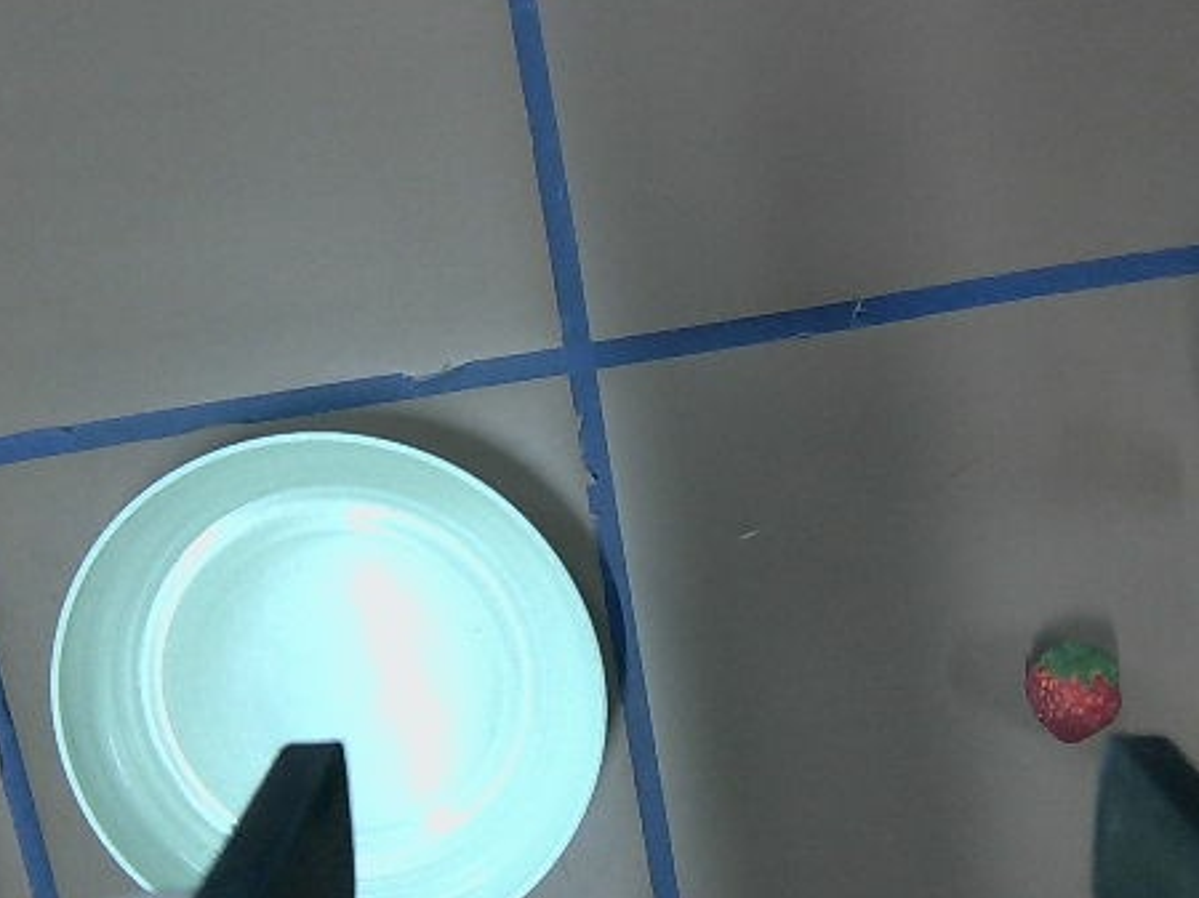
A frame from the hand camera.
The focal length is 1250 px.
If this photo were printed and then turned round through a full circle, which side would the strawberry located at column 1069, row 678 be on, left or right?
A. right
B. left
A
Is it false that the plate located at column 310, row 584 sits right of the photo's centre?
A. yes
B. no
A
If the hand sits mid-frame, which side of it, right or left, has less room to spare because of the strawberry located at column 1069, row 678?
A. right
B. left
A
